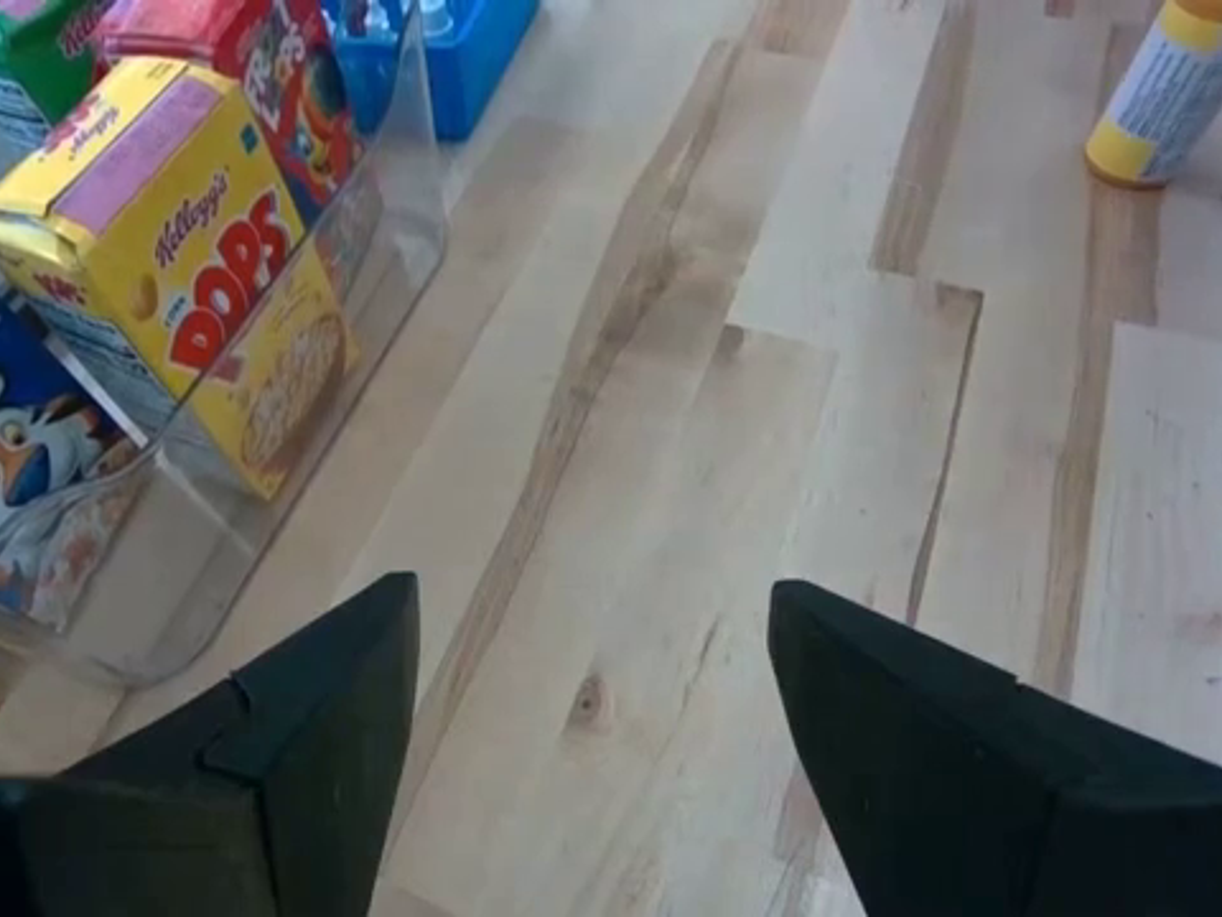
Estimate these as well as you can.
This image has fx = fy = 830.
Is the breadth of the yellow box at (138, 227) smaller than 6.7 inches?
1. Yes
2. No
1
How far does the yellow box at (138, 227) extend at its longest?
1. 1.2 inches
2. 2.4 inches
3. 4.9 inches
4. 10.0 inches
3
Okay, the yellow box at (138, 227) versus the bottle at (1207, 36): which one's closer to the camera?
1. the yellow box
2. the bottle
1
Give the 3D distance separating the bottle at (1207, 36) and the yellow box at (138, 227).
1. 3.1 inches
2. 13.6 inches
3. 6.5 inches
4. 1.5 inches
2
